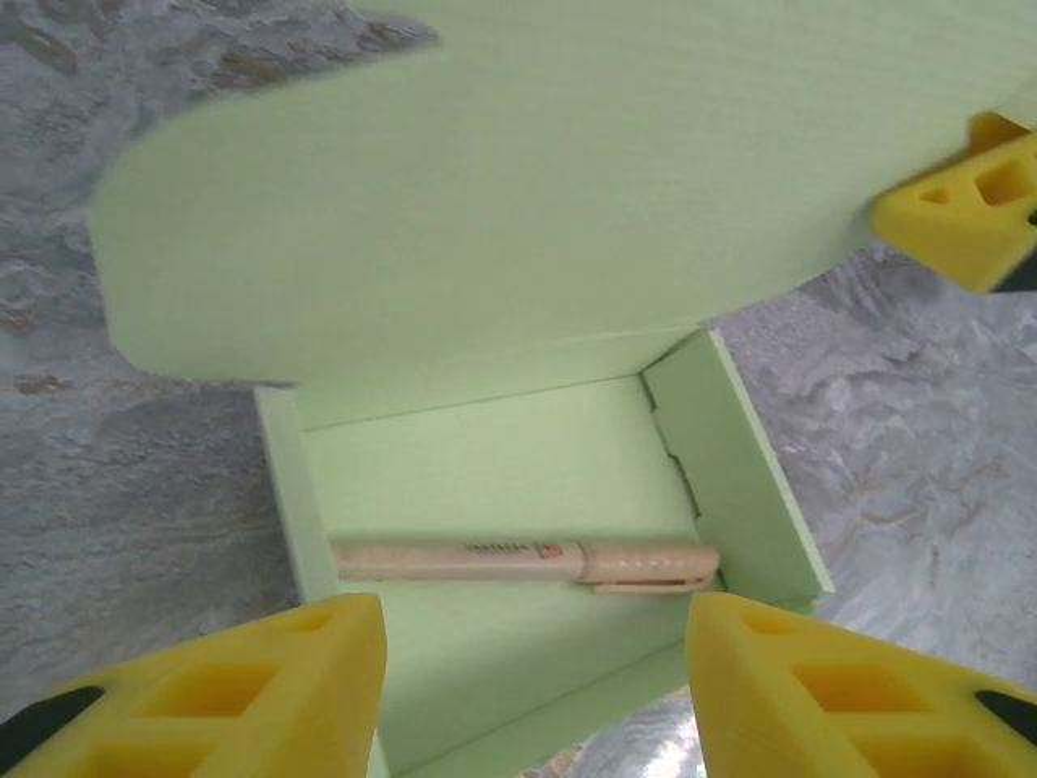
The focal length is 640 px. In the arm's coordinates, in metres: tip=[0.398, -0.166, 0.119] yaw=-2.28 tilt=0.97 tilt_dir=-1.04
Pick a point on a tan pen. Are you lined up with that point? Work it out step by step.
Tan pen: at (621, 568)
Spot straight below the gripper: (377, 661)
Offset right in the image ~ 0.076 m
Offset up in the image ~ 0.031 m
Image right, in the arm's axes = (cos(yaw), sin(yaw)) = (cos(-2.28), sin(-2.28)) = (-0.651, -0.759)
Image up, in the arm's axes = (-sin(yaw), cos(yaw)) = (0.759, -0.651)
Move = offset right * image right + offset up * image up = 0.076 * (-0.651, -0.759) + 0.031 * (0.759, -0.651) = (-0.026, -0.078) m
New position = tip + move = (0.398, -0.166) + (-0.026, -0.078) = (0.372, -0.244) m
Length of the move = sqrt((-0.026)**2 + (-0.078)**2) = 0.082 m
Lined up (within 0.02 m)? 0.082 >= 0.02, so no
